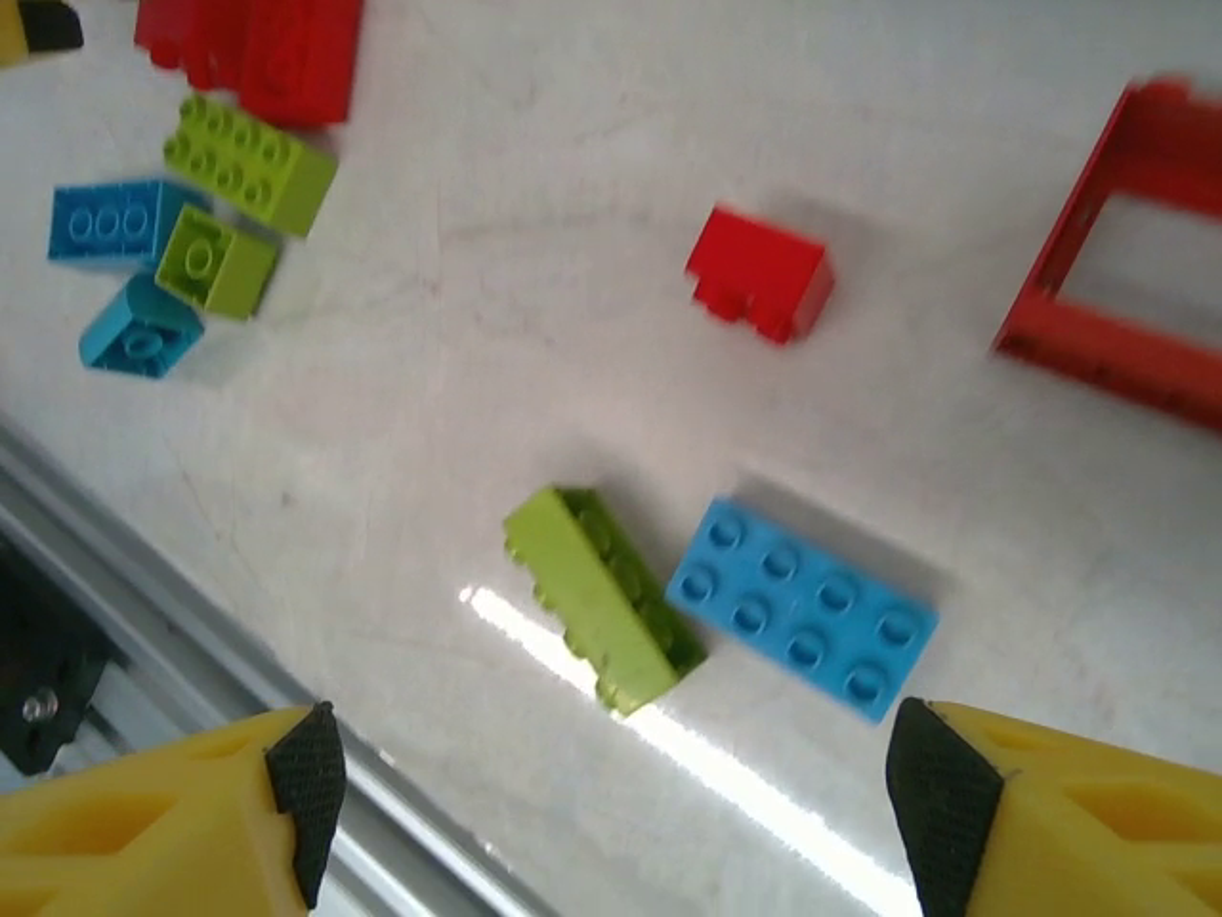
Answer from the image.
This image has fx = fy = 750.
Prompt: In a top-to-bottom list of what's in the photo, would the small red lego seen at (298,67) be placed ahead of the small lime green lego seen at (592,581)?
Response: Yes

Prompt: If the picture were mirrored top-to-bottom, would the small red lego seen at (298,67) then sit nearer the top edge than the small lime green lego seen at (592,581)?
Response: No

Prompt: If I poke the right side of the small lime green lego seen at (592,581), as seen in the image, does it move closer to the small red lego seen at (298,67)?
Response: Yes

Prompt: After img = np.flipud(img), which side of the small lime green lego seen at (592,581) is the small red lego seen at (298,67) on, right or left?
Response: Left

